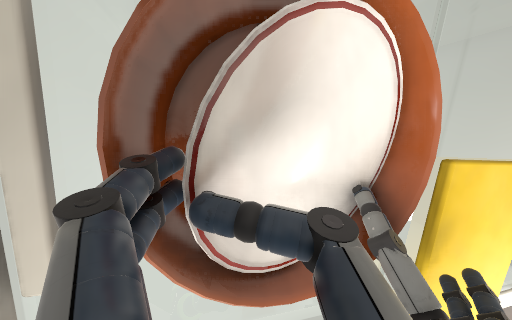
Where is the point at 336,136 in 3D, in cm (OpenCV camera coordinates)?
(7.9, -2.3, 19.5)

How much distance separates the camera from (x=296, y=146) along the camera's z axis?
173mm

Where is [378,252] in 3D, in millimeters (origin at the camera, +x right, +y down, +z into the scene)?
(99, 75, 160)

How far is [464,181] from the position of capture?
23.9cm

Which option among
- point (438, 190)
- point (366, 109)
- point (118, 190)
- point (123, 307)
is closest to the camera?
point (123, 307)

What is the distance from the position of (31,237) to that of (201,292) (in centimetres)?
13.4

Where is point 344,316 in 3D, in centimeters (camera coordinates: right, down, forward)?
(2.3, 4.0, 5.1)

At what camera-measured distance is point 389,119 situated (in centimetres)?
19.2

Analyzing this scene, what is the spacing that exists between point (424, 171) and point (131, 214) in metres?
0.24

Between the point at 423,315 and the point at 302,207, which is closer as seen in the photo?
the point at 423,315

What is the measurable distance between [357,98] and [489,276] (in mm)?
376

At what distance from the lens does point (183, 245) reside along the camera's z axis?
0.509 ft

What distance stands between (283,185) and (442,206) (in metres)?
0.21

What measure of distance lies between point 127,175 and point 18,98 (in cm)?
12.2

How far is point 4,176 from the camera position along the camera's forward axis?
137mm

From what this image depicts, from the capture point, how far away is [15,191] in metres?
0.14

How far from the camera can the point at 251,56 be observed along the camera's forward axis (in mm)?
97

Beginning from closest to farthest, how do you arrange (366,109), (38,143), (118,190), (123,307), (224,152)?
(123,307)
(118,190)
(224,152)
(38,143)
(366,109)

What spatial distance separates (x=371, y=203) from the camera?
0.19 meters

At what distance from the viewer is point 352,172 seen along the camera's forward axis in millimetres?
212

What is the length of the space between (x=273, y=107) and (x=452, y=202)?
0.861ft

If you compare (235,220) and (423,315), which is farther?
(423,315)
